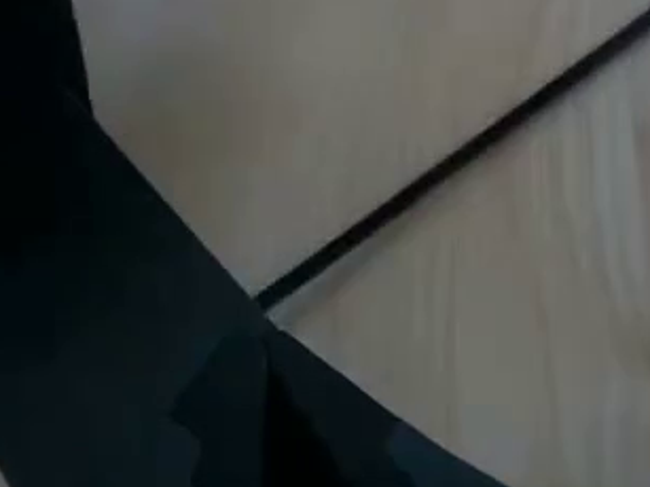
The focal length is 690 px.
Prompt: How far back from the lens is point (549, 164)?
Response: 173 mm.

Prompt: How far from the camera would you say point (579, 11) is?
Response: 189 mm.

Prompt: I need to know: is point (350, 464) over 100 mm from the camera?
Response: No.

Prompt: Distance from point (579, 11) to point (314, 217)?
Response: 87 mm.

